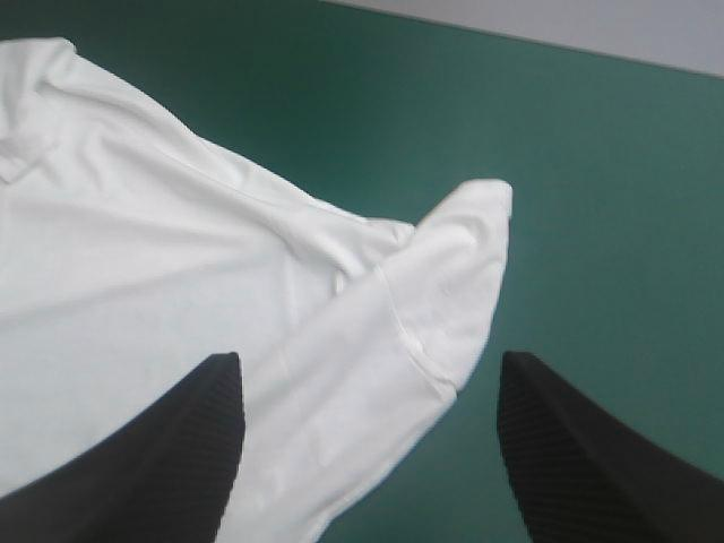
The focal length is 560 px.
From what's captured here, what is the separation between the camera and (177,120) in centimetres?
54.6

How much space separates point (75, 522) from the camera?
0.205 ft

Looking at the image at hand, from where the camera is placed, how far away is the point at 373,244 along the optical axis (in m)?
0.484

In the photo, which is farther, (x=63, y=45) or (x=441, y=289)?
(x=63, y=45)

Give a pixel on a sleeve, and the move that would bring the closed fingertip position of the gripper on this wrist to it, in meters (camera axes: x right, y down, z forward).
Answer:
(458, 273), offset (0.081, -0.009, 0.345)

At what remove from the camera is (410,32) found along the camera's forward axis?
24.36 inches

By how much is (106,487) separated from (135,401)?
1.291 feet

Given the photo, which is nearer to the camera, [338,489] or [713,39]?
[338,489]

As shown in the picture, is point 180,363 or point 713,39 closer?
point 180,363

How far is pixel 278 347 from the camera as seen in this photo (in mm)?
442

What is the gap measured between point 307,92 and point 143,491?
0.544m

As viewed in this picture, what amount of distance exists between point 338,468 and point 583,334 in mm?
214

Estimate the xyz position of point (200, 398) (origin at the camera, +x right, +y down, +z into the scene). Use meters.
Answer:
(-0.027, 0.026, 0.096)

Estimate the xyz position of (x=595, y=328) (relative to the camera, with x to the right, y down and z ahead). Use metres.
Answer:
(0.185, 0.066, 0.444)

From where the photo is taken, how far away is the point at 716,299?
452mm

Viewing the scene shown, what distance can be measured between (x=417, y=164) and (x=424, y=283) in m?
0.126

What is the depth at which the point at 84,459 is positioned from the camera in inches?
3.12

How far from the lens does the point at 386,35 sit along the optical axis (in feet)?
2.025
